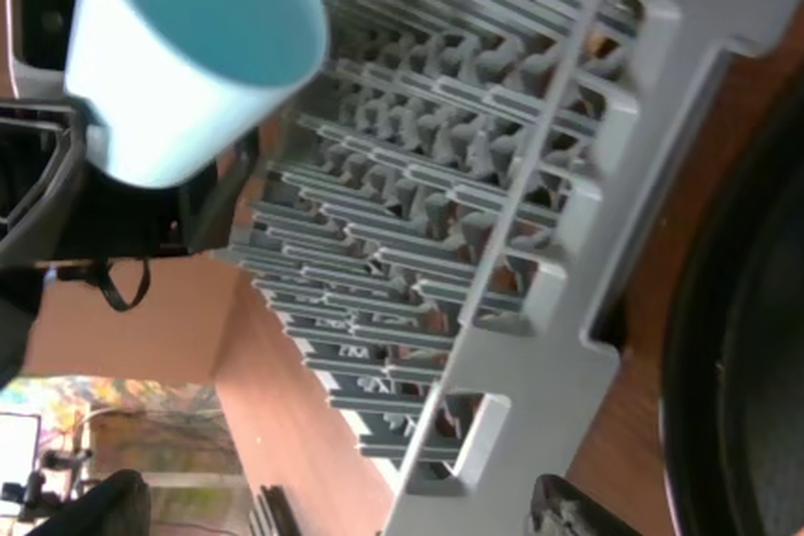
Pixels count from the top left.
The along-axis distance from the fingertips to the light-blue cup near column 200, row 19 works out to 12 cm.
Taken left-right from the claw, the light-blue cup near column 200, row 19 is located 4 cm left.
